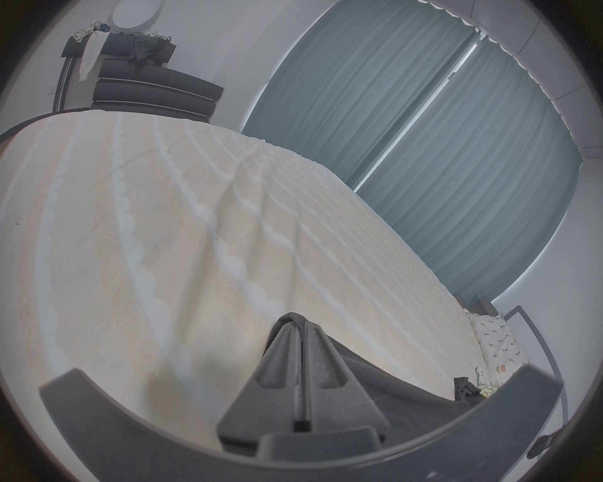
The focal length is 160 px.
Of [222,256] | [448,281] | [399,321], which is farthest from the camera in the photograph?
[448,281]

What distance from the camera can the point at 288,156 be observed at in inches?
25.62

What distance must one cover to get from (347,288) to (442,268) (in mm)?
1578

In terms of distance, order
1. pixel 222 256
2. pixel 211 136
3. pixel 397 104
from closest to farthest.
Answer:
pixel 222 256
pixel 211 136
pixel 397 104

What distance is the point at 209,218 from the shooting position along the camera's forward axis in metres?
0.15

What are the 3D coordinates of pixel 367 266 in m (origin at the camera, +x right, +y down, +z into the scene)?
(0.138, 0.053, 0.321)

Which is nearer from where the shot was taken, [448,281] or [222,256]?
[222,256]

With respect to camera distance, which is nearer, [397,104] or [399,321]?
[399,321]

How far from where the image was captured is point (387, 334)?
0.653 feet

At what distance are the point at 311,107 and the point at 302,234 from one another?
1679 mm

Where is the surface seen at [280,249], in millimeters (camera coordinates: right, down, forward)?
(-24, 10, 194)

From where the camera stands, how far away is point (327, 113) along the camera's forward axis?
1.28 m

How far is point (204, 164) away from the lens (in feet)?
0.76

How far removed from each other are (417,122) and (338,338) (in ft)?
5.37

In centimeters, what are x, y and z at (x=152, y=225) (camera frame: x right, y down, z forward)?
(-13.1, -1.3, 11.3)

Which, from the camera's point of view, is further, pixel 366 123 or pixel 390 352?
pixel 366 123

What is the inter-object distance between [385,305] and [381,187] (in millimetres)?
1297

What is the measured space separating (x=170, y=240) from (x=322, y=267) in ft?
0.59

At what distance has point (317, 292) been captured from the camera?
7.19 inches

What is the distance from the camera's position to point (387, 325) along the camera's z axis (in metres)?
0.21

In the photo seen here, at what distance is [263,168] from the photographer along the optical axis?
355 millimetres

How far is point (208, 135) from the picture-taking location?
319mm

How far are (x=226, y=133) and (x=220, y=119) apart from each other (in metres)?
1.61
